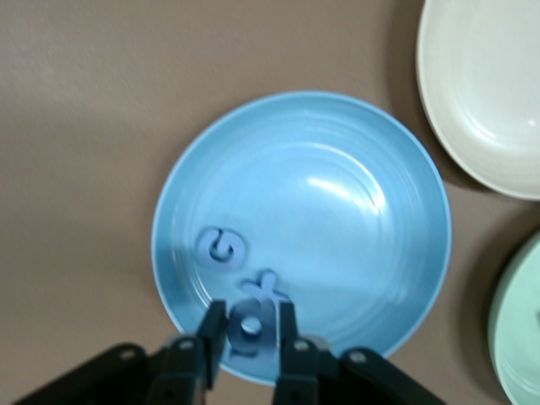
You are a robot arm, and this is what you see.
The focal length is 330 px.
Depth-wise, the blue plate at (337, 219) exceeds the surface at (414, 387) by 5.5 inches.
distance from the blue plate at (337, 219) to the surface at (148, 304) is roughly 5.8 inches
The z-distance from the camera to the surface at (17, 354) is 8.9 inches.
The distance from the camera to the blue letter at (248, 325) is 5.9 inches.
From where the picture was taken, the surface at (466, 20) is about 8.8 inches away.
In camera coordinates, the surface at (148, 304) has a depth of 9.2 inches.
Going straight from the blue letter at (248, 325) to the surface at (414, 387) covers 3.0 inches.
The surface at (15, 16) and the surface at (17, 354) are 8.7 inches apart.
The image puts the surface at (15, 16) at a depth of 7.7 inches.
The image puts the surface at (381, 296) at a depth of 9.7 inches.
